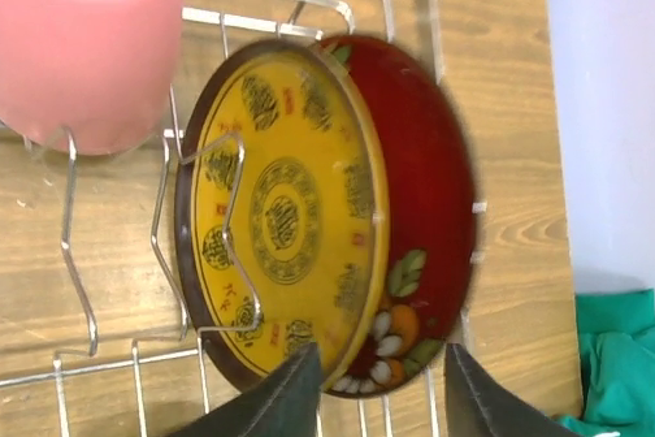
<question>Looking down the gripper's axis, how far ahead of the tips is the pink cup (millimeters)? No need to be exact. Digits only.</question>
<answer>76</answer>
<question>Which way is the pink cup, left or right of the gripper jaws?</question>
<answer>left</answer>
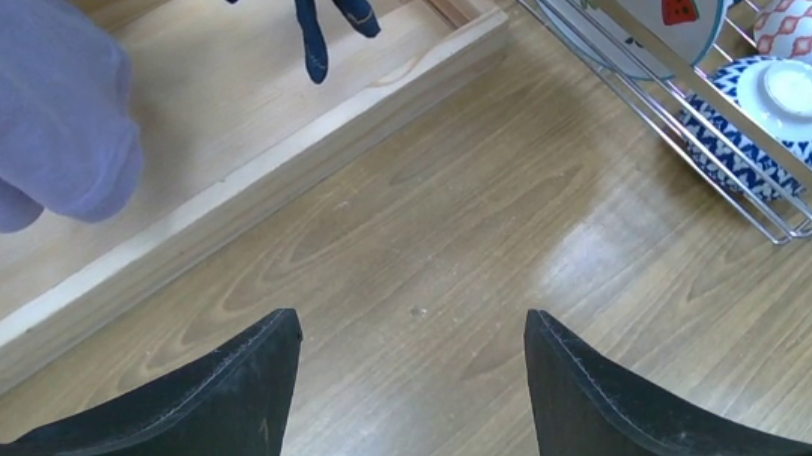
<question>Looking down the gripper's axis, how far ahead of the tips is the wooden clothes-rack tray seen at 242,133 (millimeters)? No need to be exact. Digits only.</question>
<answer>287</answer>
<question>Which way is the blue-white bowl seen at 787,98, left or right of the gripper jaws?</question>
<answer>right</answer>
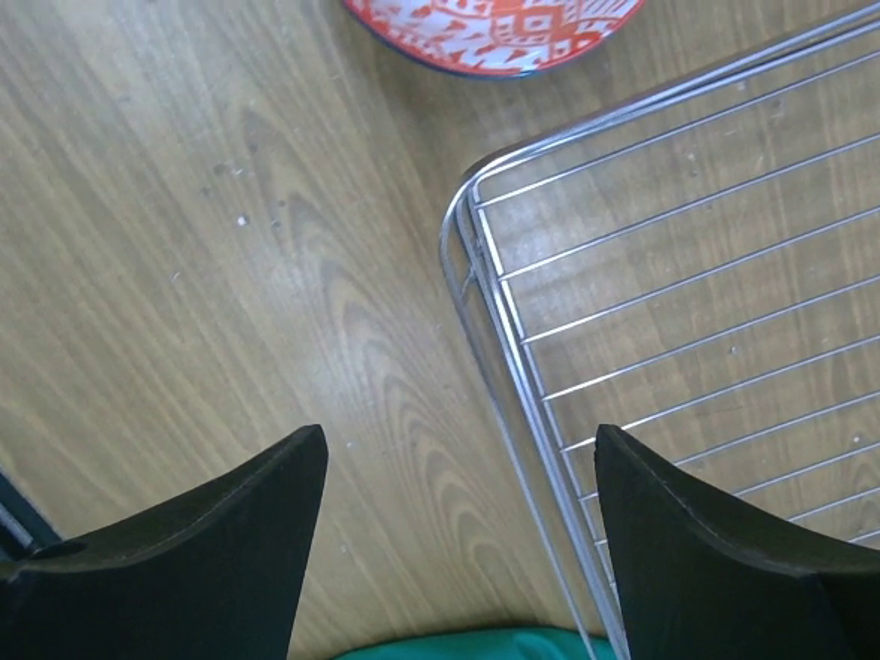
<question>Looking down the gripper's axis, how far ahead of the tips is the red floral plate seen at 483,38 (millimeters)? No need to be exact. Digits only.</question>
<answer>114</answer>
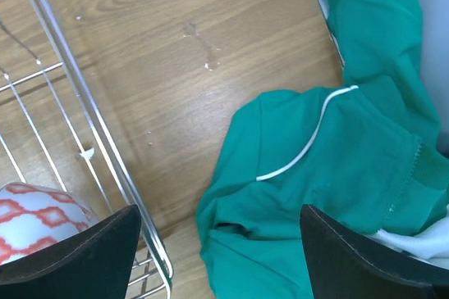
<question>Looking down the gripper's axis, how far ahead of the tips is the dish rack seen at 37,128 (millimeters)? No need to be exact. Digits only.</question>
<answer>150</answer>
